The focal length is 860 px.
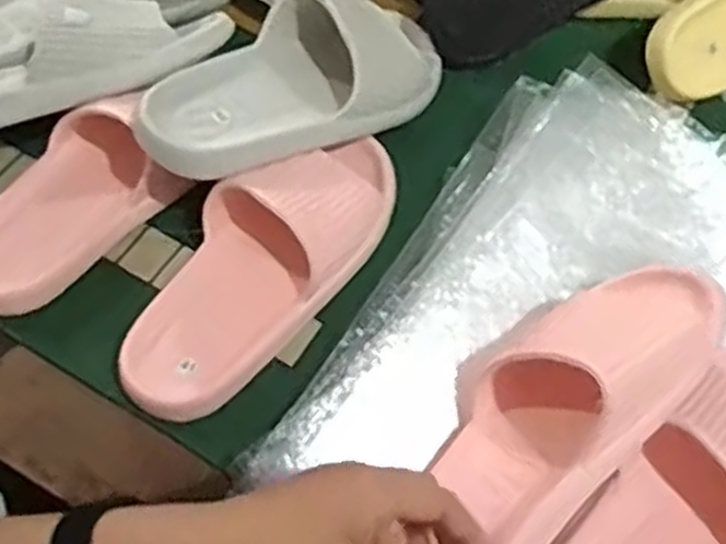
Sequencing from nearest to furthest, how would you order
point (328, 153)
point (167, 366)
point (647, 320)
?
1. point (647, 320)
2. point (167, 366)
3. point (328, 153)

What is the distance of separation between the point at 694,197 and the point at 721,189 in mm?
19

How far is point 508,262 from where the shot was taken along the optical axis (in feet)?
1.858

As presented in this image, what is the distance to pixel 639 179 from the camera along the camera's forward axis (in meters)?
0.600

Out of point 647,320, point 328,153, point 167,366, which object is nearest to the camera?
point 647,320

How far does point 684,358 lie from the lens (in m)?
0.466

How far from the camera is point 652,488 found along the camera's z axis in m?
0.495

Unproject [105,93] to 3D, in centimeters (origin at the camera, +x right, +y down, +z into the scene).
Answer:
(-18.1, -12.5, 61.5)

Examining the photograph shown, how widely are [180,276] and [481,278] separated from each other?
0.671 feet

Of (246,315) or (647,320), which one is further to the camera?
(246,315)

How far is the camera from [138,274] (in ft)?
2.018

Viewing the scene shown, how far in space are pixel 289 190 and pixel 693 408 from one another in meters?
0.297

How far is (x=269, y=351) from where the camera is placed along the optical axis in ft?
1.888

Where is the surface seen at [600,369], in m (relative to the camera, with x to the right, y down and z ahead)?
(0.128, 0.053, 0.462)

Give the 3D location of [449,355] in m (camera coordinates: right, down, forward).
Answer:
(0.055, 0.053, 0.543)

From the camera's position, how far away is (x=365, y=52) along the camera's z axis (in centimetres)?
63.9

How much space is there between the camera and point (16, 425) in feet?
1.838

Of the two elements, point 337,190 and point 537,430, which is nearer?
point 537,430

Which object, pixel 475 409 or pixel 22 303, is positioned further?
pixel 22 303

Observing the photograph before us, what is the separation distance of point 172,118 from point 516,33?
0.296 m

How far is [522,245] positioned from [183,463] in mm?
263

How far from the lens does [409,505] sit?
393mm

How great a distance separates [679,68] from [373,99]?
0.818ft
